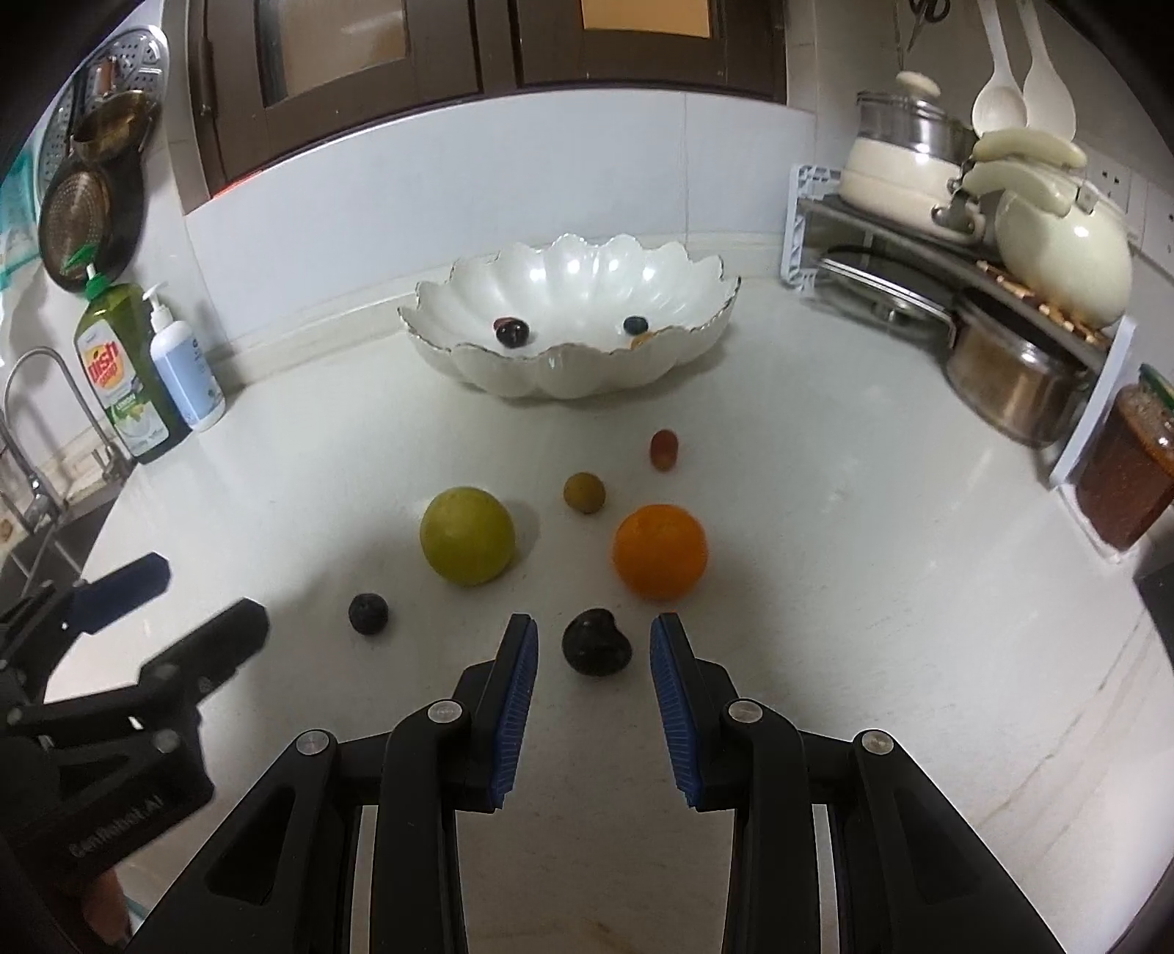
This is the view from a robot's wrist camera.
Input: Regardless of distance from the camera, which is larger, the dark fruit at (596, 647) or the orange at (658, 548)?
Output: orange
Input: camera frame: the location of the orange at (658, 548) relative to the green round fruit at (467, 528), as left/right, up/down, forward/back distances? (in cm) Round it. Use signs: + is right and up and forward.
Output: 9, -1, -1
Input: If the gripper picked up the orange at (658, 548), would it bring it closer to the camera or farther from the camera to place it at the dark cherry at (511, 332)?
Output: farther
